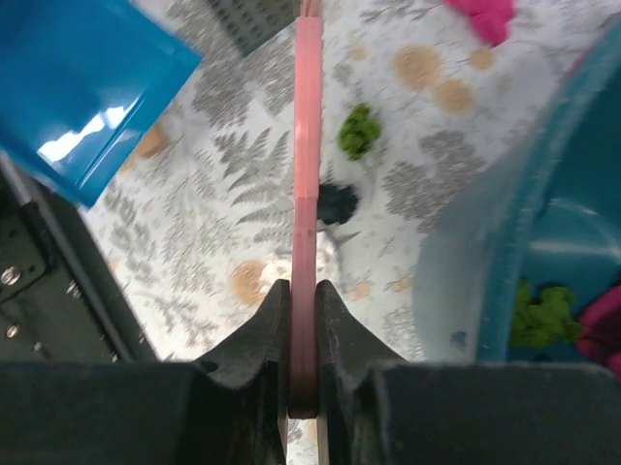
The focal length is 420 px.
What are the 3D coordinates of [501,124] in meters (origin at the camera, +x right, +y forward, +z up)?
(0.161, 0.356, 0.092)

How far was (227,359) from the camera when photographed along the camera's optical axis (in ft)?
0.258

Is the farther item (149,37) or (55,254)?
(55,254)

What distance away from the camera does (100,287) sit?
0.403 meters

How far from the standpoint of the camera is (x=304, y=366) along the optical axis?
11.6 centimetres

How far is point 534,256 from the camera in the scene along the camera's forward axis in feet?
1.126

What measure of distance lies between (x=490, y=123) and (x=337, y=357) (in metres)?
0.334

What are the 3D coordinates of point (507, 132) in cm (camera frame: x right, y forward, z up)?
(16.7, 35.5, 8.5)

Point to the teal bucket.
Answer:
(492,194)

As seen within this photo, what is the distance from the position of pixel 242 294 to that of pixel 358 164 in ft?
0.514

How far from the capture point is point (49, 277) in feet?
1.320

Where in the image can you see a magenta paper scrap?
(484,15)

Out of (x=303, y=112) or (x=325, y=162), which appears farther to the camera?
(x=325, y=162)

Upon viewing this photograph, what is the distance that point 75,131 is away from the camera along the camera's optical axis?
0.884 ft

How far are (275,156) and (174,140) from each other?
98 mm

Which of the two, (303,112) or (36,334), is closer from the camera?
(303,112)

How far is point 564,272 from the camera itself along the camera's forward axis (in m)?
0.341

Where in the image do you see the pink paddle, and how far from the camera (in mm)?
[308, 145], 129 mm

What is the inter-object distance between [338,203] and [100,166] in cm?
18.8

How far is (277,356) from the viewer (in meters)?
0.088
